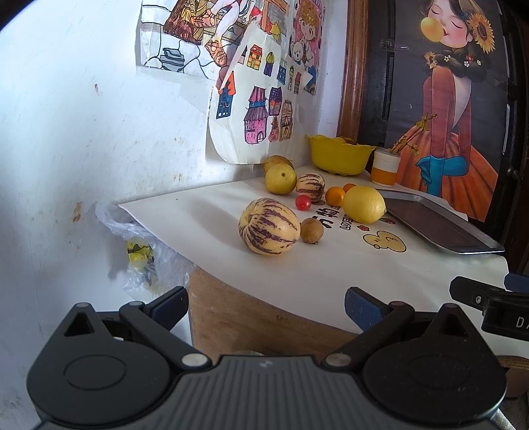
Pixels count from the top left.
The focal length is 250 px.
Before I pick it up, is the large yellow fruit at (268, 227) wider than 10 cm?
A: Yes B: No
B: No

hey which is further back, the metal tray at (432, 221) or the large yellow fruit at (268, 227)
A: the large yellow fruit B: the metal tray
B: the metal tray

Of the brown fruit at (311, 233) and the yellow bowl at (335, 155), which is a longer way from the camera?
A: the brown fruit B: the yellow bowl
B: the yellow bowl

